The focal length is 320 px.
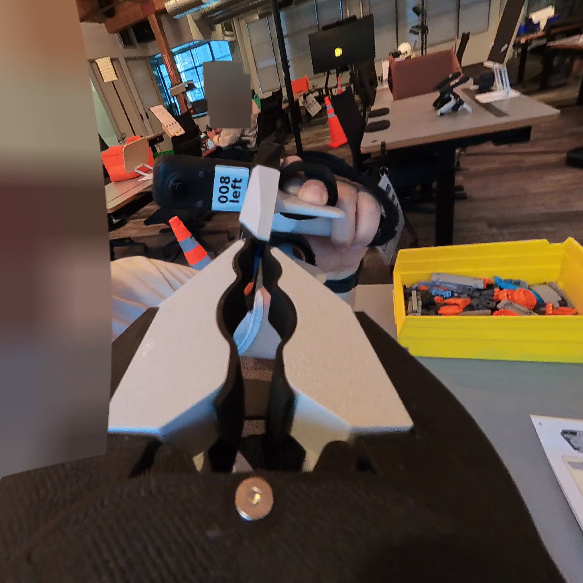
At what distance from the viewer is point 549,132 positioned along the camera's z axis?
11.466 feet

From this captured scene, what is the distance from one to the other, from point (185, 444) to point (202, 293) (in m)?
0.046

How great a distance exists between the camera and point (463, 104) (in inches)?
64.37

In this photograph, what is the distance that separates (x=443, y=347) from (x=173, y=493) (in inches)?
22.75

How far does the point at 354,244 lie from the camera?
0.245 meters

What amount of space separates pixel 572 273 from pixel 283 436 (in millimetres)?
564

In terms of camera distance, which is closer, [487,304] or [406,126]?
[487,304]

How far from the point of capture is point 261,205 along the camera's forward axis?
0.151 m

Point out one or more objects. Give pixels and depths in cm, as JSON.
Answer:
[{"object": "yellow parts bin", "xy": [513, 330], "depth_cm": 51.1}, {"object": "grey table", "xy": [500, 389], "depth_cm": 52.2}]

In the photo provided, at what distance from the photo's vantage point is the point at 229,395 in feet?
0.236

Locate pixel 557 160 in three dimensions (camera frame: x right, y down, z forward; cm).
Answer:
(221.3, -112.8, 290.3)

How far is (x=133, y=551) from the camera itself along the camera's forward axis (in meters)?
0.045

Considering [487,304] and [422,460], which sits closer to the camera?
[422,460]

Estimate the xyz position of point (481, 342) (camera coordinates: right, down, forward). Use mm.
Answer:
(289, 75, 540)

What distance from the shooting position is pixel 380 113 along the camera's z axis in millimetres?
2072

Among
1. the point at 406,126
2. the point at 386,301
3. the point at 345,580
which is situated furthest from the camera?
the point at 406,126

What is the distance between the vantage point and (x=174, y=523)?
0.158ft

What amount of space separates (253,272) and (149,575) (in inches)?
4.05
